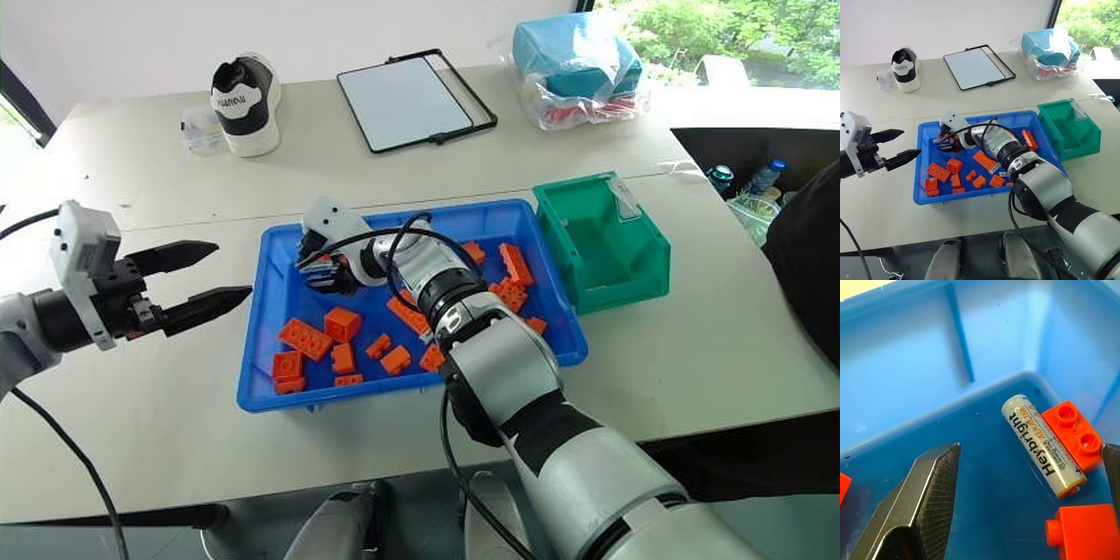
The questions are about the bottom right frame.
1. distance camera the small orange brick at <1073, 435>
115 millimetres
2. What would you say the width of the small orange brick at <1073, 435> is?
15 millimetres
